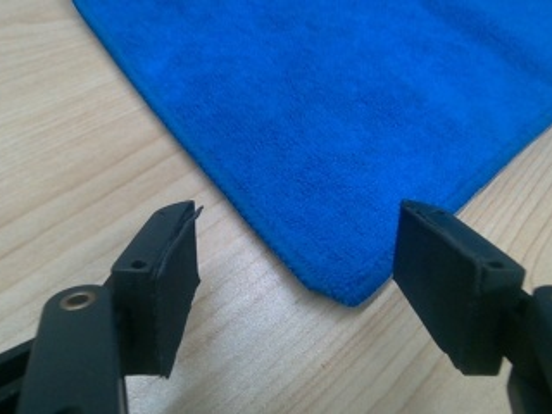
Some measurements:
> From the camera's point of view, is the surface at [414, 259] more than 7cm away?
yep
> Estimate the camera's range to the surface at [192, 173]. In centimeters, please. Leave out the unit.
13.9
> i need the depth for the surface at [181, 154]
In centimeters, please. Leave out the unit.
14.3
